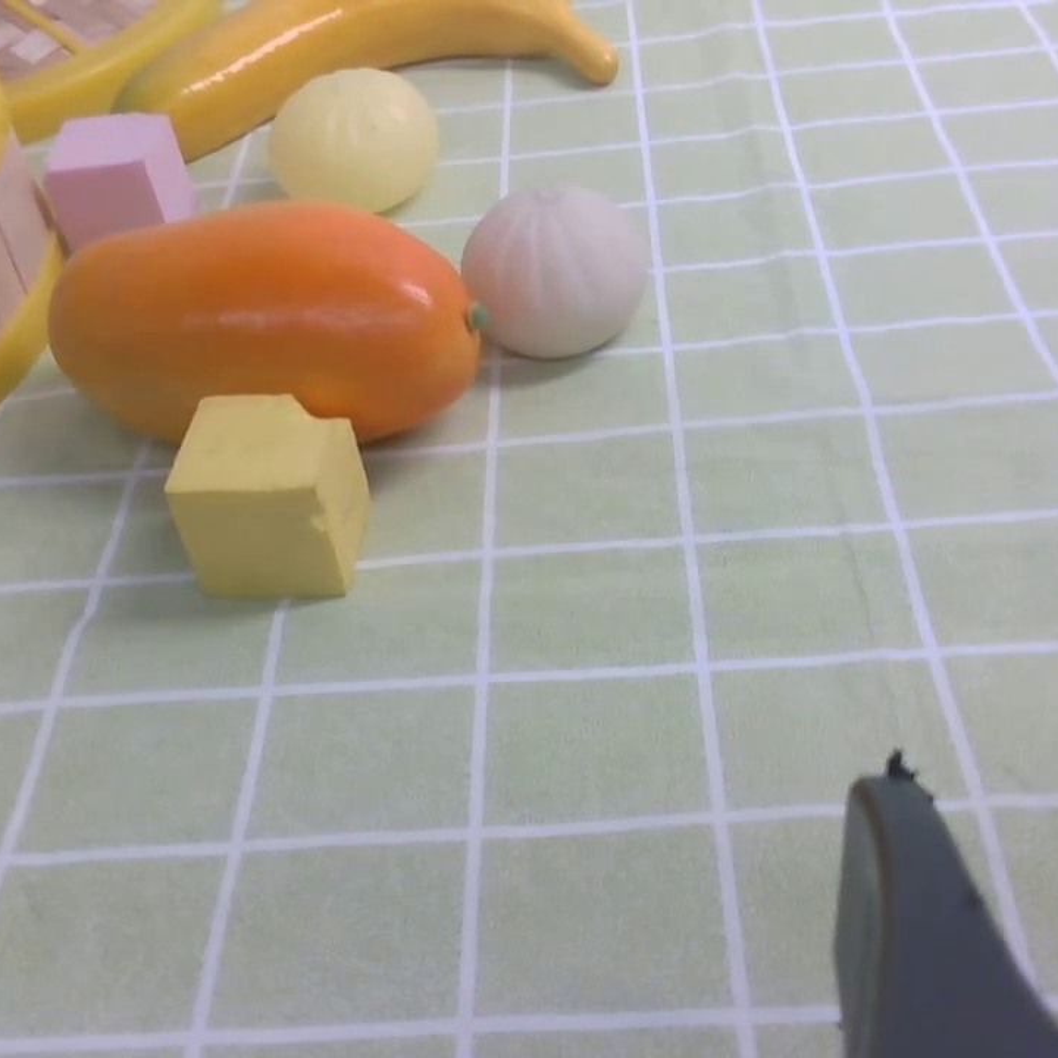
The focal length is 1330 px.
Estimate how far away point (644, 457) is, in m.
0.338
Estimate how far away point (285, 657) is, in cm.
30.1
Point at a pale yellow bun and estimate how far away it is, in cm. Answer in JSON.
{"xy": [351, 140], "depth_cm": 42.0}
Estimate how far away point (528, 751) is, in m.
0.275
